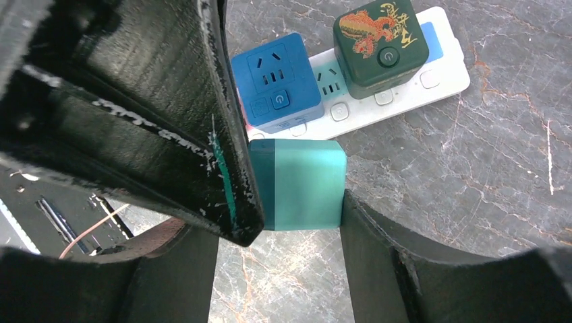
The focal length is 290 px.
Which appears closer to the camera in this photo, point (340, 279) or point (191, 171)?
point (191, 171)

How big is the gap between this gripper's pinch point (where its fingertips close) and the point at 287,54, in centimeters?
12.2

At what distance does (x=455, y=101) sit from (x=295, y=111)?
17.0cm

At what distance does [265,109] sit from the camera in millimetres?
223

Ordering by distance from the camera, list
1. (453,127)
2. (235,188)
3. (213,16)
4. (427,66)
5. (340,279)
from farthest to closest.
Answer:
(340,279), (453,127), (427,66), (235,188), (213,16)

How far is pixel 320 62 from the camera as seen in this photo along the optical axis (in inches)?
10.82

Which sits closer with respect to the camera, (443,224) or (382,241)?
(382,241)

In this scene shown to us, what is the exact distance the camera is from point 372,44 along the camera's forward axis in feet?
0.68

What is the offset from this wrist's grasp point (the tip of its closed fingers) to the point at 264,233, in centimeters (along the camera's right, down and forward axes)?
(-2.1, 6.2, 17.2)

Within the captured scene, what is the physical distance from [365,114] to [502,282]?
23.8cm

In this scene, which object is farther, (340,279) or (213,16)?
(340,279)

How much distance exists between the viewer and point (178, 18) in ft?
0.24

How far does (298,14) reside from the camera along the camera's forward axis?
1.007 ft

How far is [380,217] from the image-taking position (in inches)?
4.13

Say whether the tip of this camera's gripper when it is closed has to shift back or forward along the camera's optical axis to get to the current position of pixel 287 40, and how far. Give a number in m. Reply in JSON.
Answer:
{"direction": "forward", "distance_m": 0.071}

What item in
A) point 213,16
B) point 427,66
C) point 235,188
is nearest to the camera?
point 213,16

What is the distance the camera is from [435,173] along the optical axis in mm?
286

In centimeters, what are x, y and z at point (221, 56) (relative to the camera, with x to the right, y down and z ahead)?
(-1.7, -2.8, 7.7)

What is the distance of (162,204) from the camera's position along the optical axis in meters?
0.09

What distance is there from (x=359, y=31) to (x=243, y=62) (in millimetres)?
90

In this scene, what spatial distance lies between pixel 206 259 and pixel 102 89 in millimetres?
73

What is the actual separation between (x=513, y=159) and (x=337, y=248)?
0.618ft

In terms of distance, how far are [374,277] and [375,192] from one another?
215 millimetres

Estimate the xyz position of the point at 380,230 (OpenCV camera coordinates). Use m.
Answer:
(0.030, 0.021, 0.092)

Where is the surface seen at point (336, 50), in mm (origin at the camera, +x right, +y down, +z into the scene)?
(43, -92, 238)

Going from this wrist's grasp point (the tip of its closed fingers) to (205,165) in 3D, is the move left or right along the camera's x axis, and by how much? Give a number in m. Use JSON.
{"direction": "left", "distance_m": 0.023}

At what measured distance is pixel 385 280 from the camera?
82 millimetres
